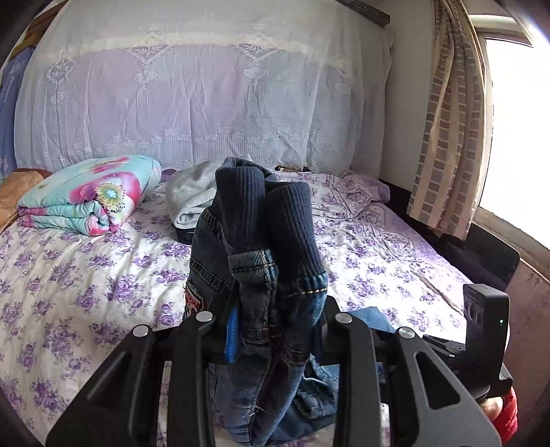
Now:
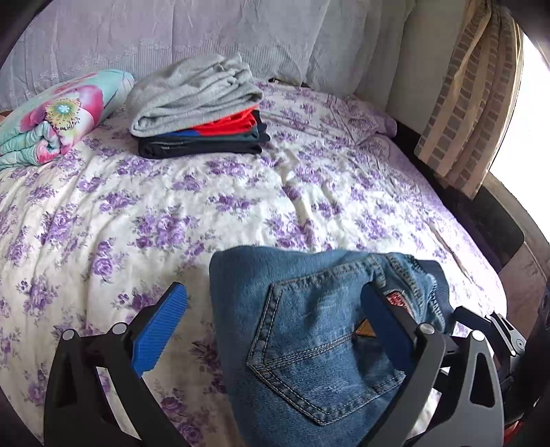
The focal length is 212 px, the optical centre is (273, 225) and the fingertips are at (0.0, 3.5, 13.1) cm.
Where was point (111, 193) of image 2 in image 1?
[163, 270]
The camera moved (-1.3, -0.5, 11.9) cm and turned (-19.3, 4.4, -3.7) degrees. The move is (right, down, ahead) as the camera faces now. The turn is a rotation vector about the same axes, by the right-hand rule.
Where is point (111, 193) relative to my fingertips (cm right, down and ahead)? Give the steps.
In image 1: (163, 270)
Lens distortion: too large to triangulate
Estimated depth ≈ 22.8 cm
Right of the camera ≈ -22.4 cm
Down from the camera ≈ -4.5 cm
From the fingertips = (right, down, depth) − fingertips = (-22.4, -4.5, 22.8) − (0.0, 3.5, 13.1) = (-22.4, -8.0, 9.7) cm
Between the fingers? no
